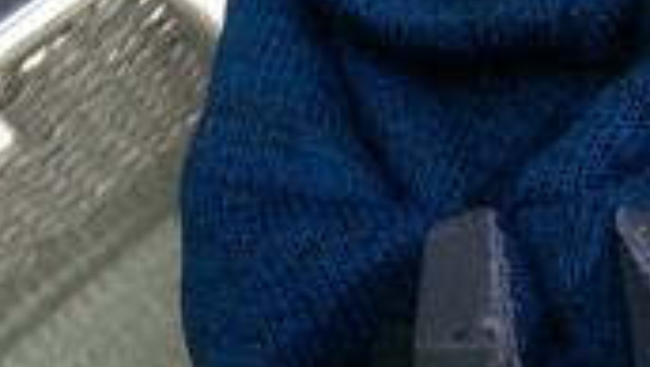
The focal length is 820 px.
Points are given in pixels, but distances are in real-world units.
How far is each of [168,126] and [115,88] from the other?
0.044 meters

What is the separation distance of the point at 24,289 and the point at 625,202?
0.382 metres

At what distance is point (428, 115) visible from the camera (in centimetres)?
13.2

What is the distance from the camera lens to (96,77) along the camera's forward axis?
0.391 m

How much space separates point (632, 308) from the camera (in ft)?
0.297

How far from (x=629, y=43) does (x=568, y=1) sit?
0.011 m

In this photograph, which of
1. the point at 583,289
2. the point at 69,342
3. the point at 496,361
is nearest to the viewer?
the point at 496,361

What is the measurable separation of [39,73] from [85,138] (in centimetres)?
4.8

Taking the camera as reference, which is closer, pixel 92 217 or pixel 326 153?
pixel 326 153

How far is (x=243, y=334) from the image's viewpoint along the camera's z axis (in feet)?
0.351

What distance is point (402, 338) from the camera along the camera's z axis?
0.085 metres

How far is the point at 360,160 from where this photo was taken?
0.131 meters

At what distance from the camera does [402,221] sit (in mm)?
118

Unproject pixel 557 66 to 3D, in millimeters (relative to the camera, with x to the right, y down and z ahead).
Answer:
(37, -19, 126)

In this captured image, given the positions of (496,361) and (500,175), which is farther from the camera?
(500,175)

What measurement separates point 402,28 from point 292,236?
3.7cm

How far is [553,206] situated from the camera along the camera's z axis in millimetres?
111

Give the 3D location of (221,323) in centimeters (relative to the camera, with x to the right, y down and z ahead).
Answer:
(-1.3, 1.8, 11.1)

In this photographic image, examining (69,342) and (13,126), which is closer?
(13,126)

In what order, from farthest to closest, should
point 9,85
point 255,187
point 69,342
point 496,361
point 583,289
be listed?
1. point 69,342
2. point 9,85
3. point 255,187
4. point 583,289
5. point 496,361

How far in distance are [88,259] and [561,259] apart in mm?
368

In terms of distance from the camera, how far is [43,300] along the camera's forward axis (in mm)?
434

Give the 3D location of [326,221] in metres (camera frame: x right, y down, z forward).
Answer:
(0.001, 0.005, 0.118)
